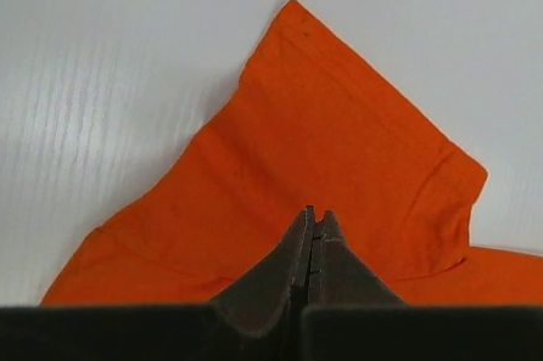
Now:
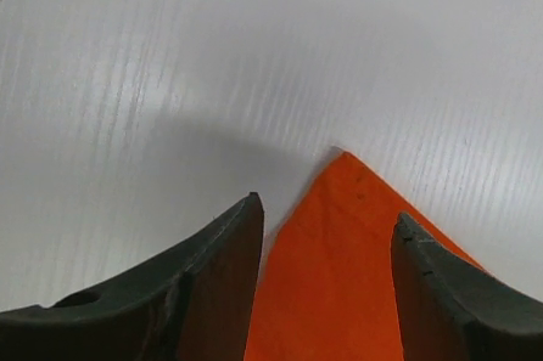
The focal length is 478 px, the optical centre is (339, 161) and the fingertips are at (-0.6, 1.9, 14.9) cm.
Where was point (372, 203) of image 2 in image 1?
[315, 41]
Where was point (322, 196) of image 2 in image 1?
[277, 33]
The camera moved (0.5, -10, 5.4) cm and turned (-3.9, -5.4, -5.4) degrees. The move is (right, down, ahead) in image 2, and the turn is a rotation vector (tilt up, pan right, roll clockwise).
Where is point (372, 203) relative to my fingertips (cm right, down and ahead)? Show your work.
In image 1: (315, 41)
Lens distortion: small
Without the rotation = (315, 41) rotated by (3.9, 5.4, 5.4) degrees = (373, 6)
Shift in y = 6 - 203 = -197 px
Pixels from centre = 6 - 161 = -155 px
Depth = (focal length × move down - pixels from centre × move ahead) / shift = (478 × (-10) - (-155) × 5.4) / (-197) = (-4780 - (-837)) / (-197) = -3943 / (-197) = 20.0 cm
Right of the camera = (x - centre x) × depth / focal length = (372 - 339) × 20.0 / 478 = 1.4 cm
Down from the camera = (y - centre y) × depth / focal length = (203 - 161) × 20.0 / 478 = 1.8 cm
From the fingertips = (right, down, depth) - fingertips = (1.4, 1.8, 20.0) - (-0.6, 1.9, 14.9) = (2.0, -0.1, 5.1) cm
Is that point where the fingertips would close? no
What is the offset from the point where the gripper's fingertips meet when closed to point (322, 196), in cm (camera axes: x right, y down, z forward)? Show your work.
In image 1: (277, 33)
Lens distortion: small
Without the rotation = (277, 33) rotated by (3.9, 5.4, 5.4) degrees = (336, -5)
Shift in y = -5 - 196 = -201 px
Pixels from centre = -5 - 161 = -166 px
Depth = (focal length × move down - pixels from centre × move ahead) / shift = (478 × (-10) - (-166) × 5.4) / (-201) = (-4780 - (-896.4)) / (-201) = -3883.6 / (-201) = 19.3 cm
Right of the camera = (x - centre x) × depth / focal length = (322 - 339) × 19.3 / 478 = -0.7 cm
Down from the camera = (y - centre y) × depth / focal length = (196 - 161) × 19.3 / 478 = 1.4 cm
From the fingertips = (right, down, depth) - fingertips = (-0.7, 1.4, 19.3) - (-0.6, 1.9, 14.9) = (-0.1, -0.5, 4.4) cm
Is that point where the fingertips would close? no
